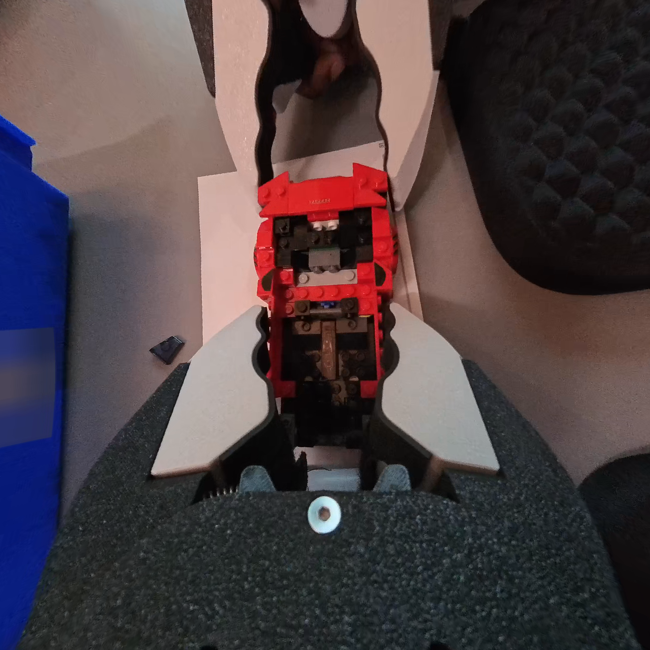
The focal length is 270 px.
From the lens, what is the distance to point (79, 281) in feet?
0.616

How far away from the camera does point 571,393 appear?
0.426 ft

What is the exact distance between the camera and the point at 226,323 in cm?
16.5

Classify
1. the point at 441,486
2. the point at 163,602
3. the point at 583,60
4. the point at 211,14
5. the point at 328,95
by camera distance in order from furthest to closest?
the point at 328,95
the point at 583,60
the point at 211,14
the point at 441,486
the point at 163,602

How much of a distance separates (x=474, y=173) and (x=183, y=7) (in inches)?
10.76

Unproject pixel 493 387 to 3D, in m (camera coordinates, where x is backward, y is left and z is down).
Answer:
(-0.080, -0.049, 0.018)

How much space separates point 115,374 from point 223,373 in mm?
130

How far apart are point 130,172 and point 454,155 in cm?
22.3

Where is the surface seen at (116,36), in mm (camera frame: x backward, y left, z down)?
(-228, 175, -242)

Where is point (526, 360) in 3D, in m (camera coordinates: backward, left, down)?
(-0.136, -0.100, 0.017)

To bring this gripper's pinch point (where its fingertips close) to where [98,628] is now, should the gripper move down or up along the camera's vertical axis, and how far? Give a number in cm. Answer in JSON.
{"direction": "down", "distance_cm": 5.2}

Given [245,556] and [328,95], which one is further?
[328,95]

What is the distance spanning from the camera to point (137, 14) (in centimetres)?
22.9

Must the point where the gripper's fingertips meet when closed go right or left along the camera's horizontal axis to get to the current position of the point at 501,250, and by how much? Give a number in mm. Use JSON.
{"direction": "right", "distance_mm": 95}

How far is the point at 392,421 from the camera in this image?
0.071 meters

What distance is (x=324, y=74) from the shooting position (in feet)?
0.509

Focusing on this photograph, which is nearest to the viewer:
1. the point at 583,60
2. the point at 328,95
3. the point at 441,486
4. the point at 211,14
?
the point at 441,486

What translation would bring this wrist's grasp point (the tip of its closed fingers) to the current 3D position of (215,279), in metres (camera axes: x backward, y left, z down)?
(-0.028, 0.069, -0.020)

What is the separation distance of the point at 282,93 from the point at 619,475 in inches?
9.52

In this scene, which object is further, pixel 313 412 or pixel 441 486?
pixel 313 412

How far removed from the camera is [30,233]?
16.2 cm

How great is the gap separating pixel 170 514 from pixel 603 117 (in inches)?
9.04

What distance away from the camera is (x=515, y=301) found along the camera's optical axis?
14.2cm

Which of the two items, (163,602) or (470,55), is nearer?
(163,602)

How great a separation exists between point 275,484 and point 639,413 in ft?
0.559

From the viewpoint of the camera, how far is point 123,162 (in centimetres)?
20.2

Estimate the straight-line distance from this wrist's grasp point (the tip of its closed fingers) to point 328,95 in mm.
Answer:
151
